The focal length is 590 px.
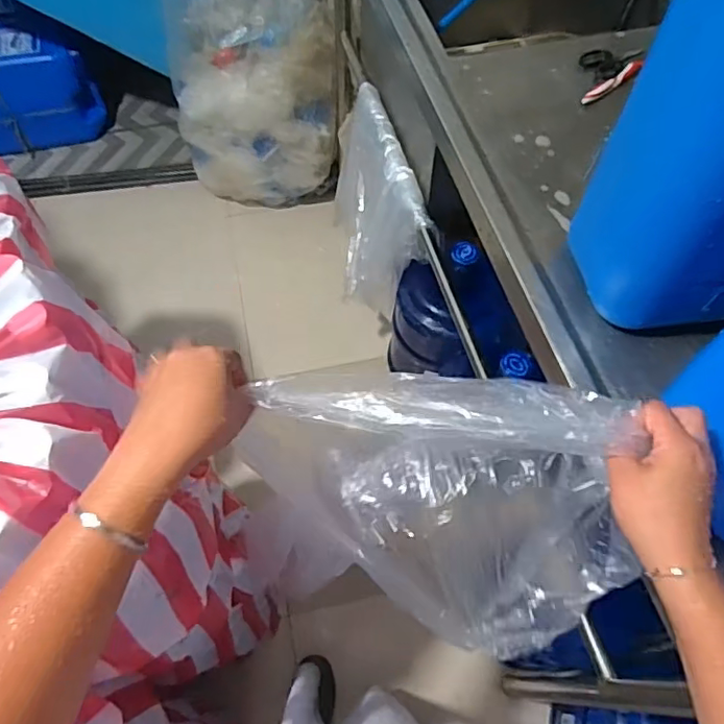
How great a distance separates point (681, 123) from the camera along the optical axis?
470 mm

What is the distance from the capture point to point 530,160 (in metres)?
0.783

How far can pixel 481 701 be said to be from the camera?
1242 mm

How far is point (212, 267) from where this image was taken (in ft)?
5.875

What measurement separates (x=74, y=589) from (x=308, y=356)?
1.370 m

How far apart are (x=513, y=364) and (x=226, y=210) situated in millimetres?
1147

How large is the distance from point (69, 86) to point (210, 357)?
73.03 inches

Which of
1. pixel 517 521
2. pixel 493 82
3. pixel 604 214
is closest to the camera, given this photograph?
pixel 517 521

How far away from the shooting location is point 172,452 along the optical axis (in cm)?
36.6

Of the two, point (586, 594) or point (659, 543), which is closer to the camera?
point (659, 543)

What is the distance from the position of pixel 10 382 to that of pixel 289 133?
1.332 m

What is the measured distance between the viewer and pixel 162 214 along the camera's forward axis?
1755 millimetres

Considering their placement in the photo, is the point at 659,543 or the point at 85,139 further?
the point at 85,139

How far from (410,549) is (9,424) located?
0.325 metres

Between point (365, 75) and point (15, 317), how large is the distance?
1.121 meters

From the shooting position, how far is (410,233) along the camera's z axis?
1.148 m

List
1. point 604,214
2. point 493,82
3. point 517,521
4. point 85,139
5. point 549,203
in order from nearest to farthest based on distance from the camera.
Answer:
1. point 517,521
2. point 604,214
3. point 549,203
4. point 493,82
5. point 85,139

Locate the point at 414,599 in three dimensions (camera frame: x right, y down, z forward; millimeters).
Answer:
(46, 207, 511)

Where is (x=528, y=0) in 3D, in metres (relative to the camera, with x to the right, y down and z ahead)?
(0.396, -0.861, 1.395)

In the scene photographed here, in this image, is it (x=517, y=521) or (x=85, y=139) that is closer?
(x=517, y=521)

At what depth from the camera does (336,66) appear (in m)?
1.520

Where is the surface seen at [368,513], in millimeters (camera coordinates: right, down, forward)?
(6, 131, 506)

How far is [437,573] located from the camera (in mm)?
504
